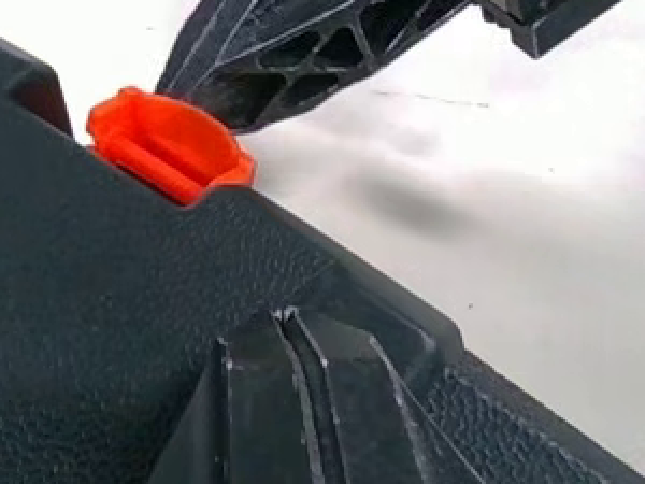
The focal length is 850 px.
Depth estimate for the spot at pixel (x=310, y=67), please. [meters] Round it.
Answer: Around 0.16 m
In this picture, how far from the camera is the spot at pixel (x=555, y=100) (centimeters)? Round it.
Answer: Around 22 cm
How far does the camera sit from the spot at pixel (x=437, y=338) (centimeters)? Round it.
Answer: Around 12 cm
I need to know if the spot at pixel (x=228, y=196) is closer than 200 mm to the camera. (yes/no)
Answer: Yes
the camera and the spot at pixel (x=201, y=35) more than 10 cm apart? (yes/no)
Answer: Yes
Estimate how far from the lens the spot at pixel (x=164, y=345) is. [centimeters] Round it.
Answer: Around 11 cm
